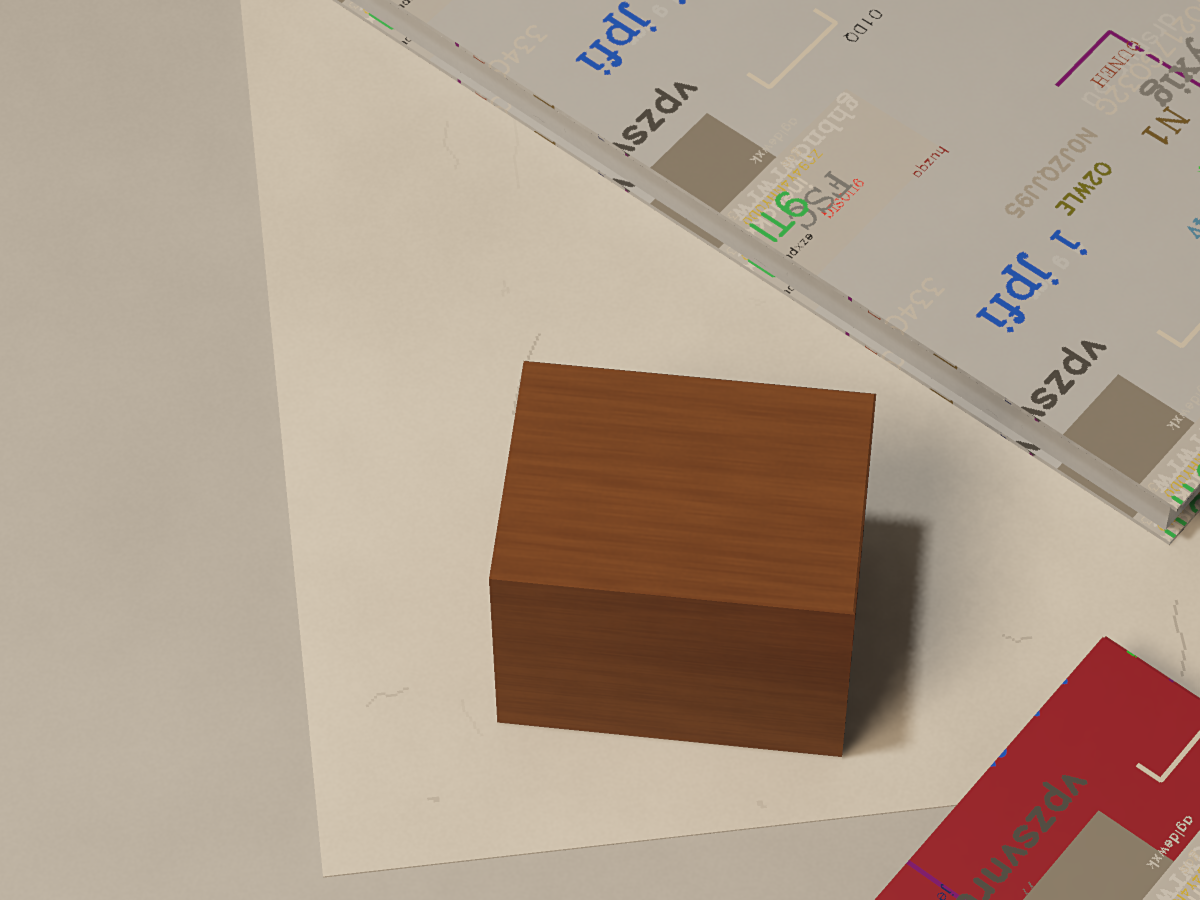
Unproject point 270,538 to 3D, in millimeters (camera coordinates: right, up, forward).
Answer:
(-56, -15, 657)

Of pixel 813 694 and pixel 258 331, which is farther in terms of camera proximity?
pixel 258 331

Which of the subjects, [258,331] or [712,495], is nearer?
[712,495]

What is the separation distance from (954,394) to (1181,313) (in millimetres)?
41

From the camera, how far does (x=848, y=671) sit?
60.9cm

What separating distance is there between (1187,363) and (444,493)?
5.08 inches

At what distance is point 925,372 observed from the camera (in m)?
0.673

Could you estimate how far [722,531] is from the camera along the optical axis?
603 millimetres

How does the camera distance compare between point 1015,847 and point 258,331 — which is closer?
point 1015,847

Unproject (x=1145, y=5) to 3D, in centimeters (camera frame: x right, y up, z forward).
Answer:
(10.0, 8.1, 70.6)

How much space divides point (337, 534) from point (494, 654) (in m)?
0.052

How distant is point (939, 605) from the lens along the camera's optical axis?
648mm

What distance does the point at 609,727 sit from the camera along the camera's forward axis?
63.3 centimetres

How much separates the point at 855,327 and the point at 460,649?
3.70 inches

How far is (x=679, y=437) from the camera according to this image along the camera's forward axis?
613 millimetres

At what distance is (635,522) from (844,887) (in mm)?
69

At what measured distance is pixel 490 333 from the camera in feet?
2.231

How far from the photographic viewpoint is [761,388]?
2.027 feet

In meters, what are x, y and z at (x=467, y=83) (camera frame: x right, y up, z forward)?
(-0.024, 0.067, 0.710)

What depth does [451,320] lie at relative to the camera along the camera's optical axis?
682 millimetres

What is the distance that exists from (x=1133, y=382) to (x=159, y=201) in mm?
178
